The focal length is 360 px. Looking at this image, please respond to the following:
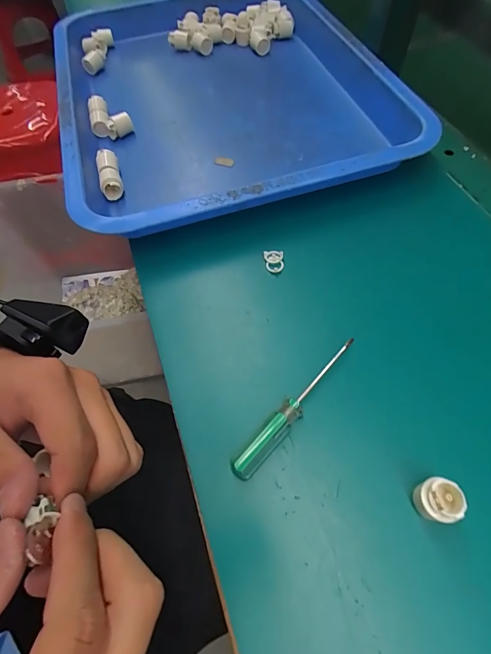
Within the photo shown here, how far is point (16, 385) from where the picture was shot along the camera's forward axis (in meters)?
0.176

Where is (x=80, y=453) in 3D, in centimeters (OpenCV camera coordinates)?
(-7.4, 5.7, 16.5)

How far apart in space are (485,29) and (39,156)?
3.641ft

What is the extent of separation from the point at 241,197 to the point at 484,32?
94.6cm

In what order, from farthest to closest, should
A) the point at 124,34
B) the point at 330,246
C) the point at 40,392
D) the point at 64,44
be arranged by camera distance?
the point at 124,34
the point at 64,44
the point at 330,246
the point at 40,392

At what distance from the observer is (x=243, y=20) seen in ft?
1.600

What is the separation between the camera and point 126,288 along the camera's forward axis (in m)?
1.106

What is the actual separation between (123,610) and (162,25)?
26.11 inches

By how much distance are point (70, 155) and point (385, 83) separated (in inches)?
12.98

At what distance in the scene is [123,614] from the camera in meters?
0.140

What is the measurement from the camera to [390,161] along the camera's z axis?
0.306m

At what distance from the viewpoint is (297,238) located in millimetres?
333

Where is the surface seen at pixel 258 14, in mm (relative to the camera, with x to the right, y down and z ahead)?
(18, -435, 488)

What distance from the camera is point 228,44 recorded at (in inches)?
19.29

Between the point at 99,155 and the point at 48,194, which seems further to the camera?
the point at 48,194

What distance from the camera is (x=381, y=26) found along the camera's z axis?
508 millimetres

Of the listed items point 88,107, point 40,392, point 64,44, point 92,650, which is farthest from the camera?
point 64,44

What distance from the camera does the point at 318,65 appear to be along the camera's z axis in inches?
18.10

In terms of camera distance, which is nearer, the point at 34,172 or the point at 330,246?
the point at 330,246

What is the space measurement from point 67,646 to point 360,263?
0.312 metres

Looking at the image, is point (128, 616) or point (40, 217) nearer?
point (128, 616)

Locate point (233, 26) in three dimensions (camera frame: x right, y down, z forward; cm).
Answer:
(-1.7, -41.9, 49.0)

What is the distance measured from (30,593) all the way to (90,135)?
1.310 feet
